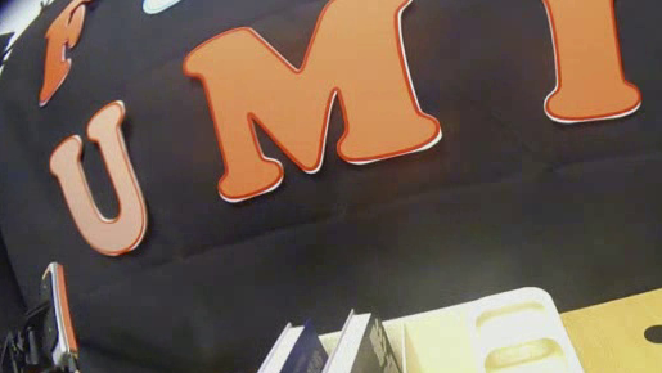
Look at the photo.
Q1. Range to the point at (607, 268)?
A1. 552 mm.

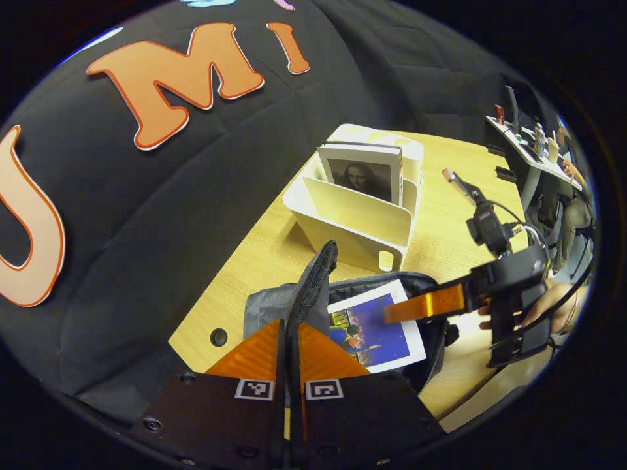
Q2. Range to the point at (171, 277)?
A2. 405 mm.

